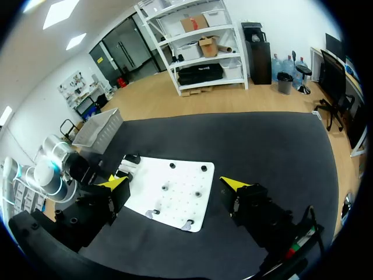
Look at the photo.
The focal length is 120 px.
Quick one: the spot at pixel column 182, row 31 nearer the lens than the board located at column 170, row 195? no
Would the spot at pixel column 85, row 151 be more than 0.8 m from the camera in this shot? no
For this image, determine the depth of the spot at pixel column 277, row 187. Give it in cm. 17.8 cm
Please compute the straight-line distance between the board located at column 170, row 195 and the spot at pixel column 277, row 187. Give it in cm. 24.0 cm
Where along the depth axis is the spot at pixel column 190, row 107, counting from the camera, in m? 1.747 m
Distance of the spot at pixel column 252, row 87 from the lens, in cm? 156.6 cm
